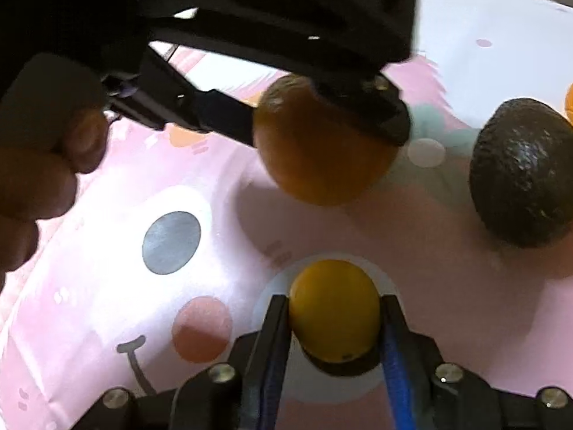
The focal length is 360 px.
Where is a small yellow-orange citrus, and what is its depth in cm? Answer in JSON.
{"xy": [335, 313], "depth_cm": 10.5}
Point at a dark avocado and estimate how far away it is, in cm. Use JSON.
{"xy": [530, 173], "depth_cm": 11.5}
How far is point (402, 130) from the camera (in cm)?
13.7
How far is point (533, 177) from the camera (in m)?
0.115
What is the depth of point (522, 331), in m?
0.130
